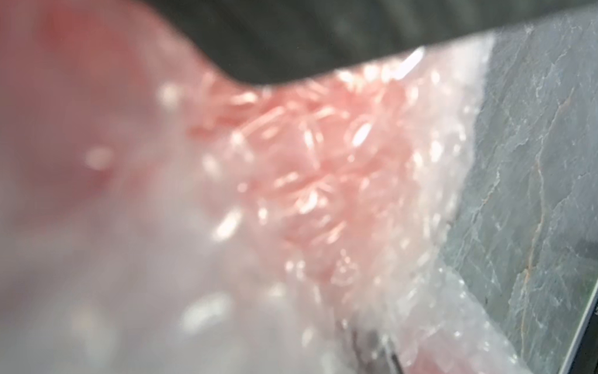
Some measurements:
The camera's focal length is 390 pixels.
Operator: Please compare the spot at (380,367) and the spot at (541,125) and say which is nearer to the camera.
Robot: The spot at (380,367).
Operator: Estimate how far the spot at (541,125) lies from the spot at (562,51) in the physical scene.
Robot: Approx. 5.9 centimetres.
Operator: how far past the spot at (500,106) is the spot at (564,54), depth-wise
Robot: Approx. 4.3 centimetres.
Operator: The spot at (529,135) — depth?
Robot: Approx. 22.7 centimetres.
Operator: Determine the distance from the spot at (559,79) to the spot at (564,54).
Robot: Approx. 2.0 centimetres.
